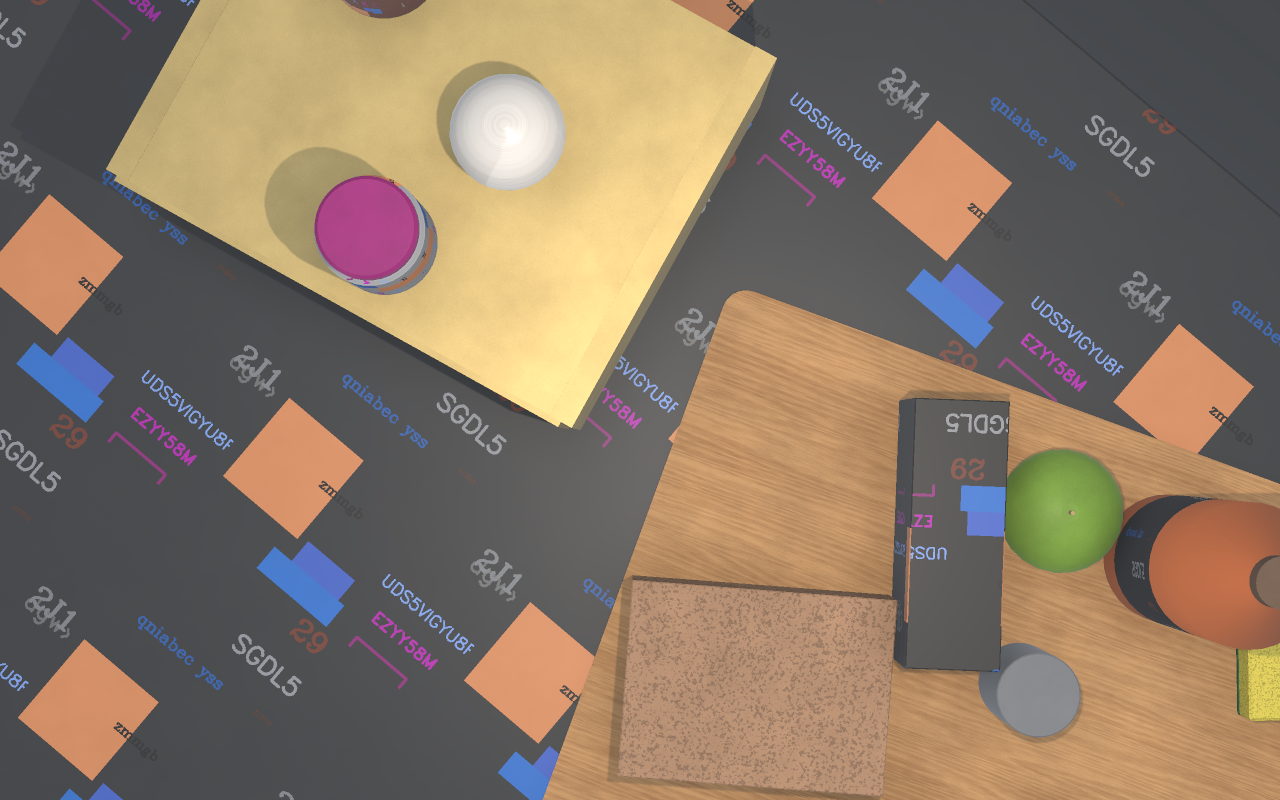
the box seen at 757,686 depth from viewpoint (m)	1.66
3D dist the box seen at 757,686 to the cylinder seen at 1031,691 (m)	0.18
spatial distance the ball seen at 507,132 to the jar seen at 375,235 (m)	0.11
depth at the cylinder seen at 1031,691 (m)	1.64
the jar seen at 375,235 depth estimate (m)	1.40
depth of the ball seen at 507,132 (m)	1.45
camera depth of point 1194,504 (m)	1.57
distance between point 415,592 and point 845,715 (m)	0.31
